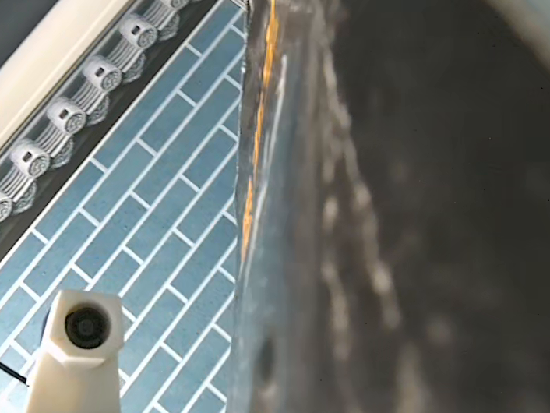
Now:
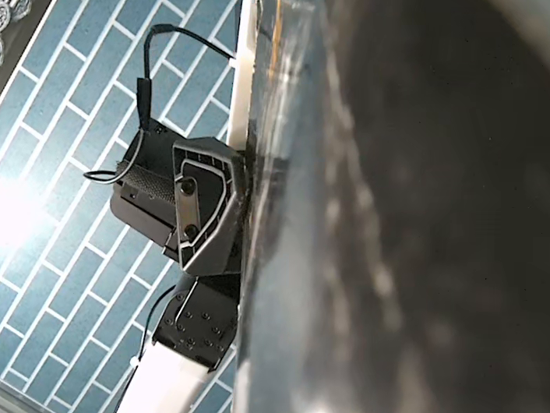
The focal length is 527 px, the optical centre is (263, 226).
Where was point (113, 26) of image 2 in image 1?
[71, 269]
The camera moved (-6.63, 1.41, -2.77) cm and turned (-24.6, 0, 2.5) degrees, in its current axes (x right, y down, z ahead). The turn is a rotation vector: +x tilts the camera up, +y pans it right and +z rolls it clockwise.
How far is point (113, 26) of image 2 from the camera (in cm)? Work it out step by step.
Match in image 1: (71, 269)
Lens distortion: small, but non-square pixels can throw off triangulation
Estimated depth: about 72.5 cm
